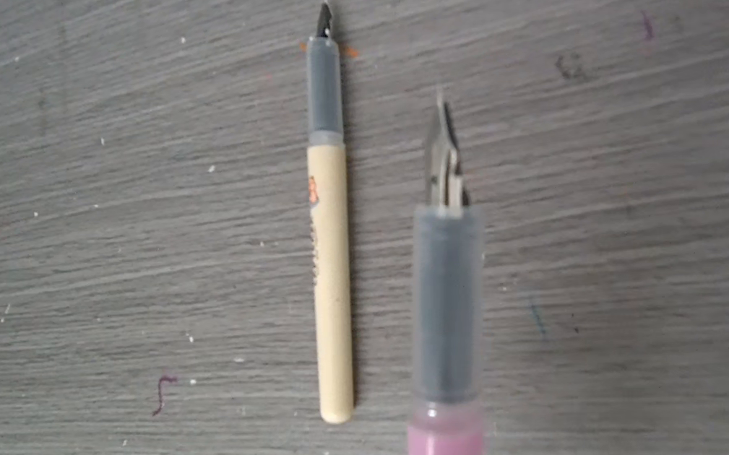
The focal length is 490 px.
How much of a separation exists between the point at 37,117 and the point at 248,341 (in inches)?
5.23

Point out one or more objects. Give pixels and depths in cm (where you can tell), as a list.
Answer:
- tan pen [331,266]: 15.0 cm
- pink pen [446,447]

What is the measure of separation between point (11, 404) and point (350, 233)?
16.8 cm

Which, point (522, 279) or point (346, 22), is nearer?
point (522, 279)

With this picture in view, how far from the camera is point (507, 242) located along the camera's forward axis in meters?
0.138

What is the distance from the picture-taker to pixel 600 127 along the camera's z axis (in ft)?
0.428

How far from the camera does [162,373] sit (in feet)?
0.622

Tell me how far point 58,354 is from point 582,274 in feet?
0.668

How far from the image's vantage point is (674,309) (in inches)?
4.59

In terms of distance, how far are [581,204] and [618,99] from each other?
0.029 meters

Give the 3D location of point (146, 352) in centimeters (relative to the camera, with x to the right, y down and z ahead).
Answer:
(-8.0, 4.5, 19.4)

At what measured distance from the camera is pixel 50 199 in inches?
8.76

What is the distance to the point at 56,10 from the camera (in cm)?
23.0

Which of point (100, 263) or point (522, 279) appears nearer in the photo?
point (522, 279)

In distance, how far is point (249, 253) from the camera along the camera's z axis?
0.582 feet

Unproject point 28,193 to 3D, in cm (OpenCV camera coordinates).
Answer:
(-13.5, -1.1, 22.9)

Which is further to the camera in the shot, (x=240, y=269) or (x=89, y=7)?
(x=89, y=7)

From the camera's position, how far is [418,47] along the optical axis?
15.7cm
